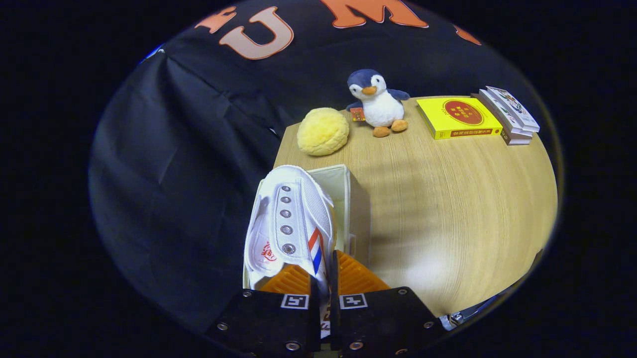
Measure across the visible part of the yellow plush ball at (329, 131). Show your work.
True size: about 14.9 cm
Edges: (297, 131), (349, 131)
Size in the image = 349 - 297 = 52 px
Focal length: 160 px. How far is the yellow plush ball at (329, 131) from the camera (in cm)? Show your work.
Distance = focal length * true size / size in the image = 160 * 14.9 / 52 = 45.8 cm
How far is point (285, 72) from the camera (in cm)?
55.5
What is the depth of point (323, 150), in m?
0.464
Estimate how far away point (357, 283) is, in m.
0.084
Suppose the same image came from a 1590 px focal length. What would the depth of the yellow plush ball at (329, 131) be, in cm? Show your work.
Distance = focal length * true size / size in the image = 1590 * 14.9 / 52 = 455.6 cm
